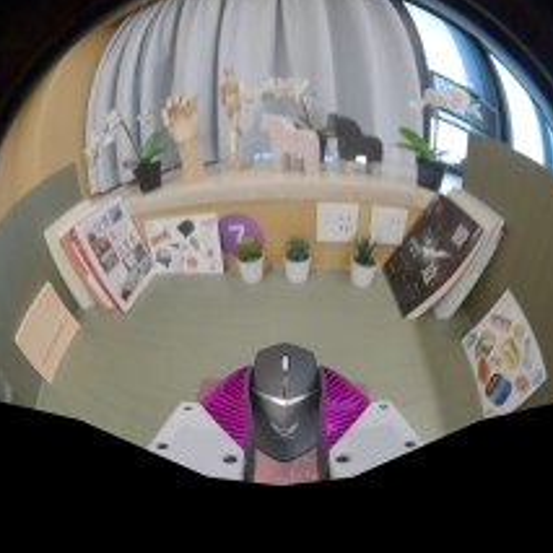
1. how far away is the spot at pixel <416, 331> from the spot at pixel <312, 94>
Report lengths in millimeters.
approximately 700 millimeters
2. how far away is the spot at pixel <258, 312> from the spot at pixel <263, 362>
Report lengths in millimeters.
approximately 320 millimeters
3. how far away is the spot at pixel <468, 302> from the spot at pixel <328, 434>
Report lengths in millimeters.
approximately 510 millimeters
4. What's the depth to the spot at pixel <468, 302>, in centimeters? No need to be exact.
approximately 37 centimeters
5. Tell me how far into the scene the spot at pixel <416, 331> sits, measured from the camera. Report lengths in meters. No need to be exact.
approximately 0.37 meters
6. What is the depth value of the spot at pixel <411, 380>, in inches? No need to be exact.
approximately 12 inches
